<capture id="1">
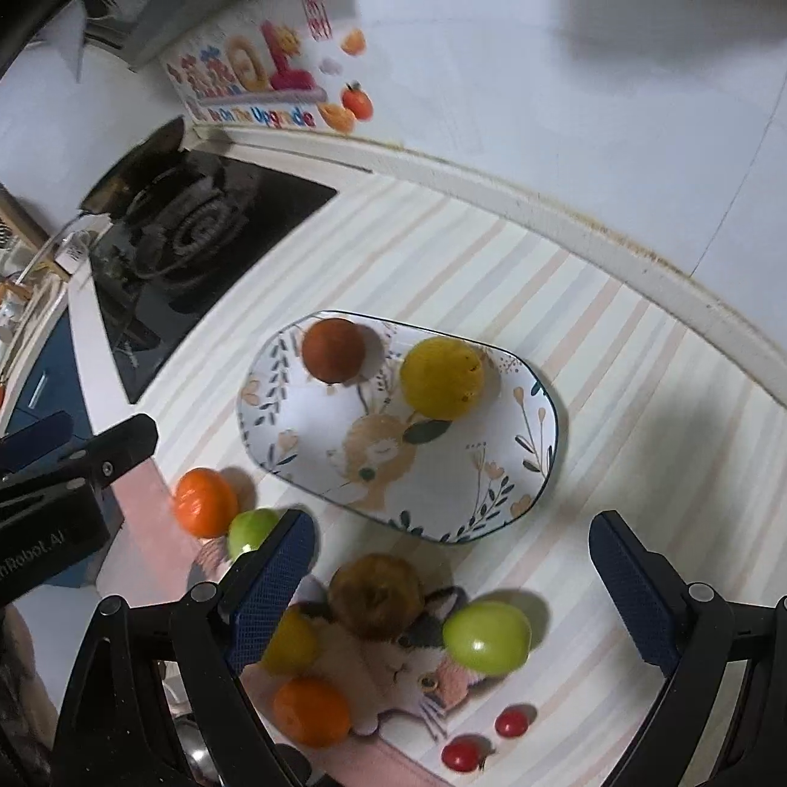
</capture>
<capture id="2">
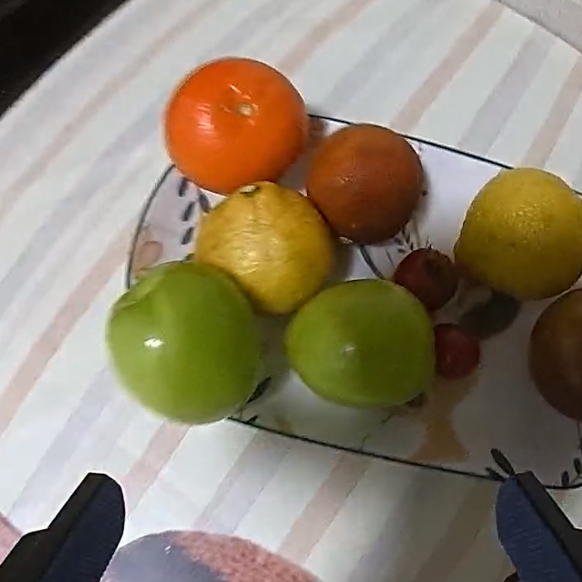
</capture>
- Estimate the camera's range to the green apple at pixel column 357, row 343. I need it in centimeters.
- approx. 18.9 centimetres
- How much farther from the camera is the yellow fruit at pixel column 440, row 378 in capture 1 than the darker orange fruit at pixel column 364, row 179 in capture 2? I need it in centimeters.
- 4.8 centimetres
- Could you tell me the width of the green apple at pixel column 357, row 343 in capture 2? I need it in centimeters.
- approx. 6.0 centimetres
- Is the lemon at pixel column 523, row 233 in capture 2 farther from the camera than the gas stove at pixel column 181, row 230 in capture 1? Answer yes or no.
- no
